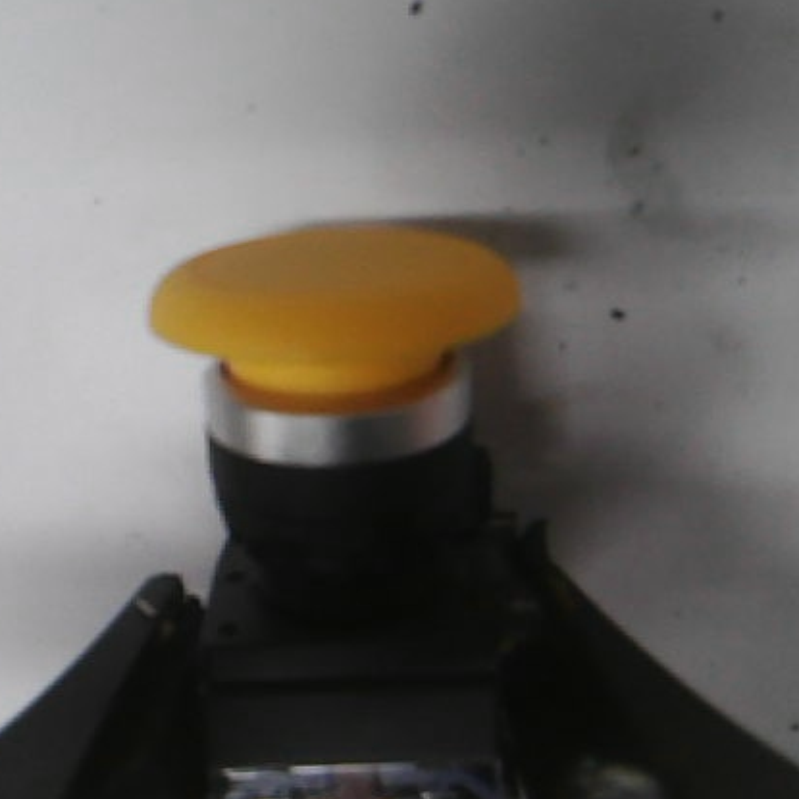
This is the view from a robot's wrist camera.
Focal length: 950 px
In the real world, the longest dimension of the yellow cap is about 3.8 cm.
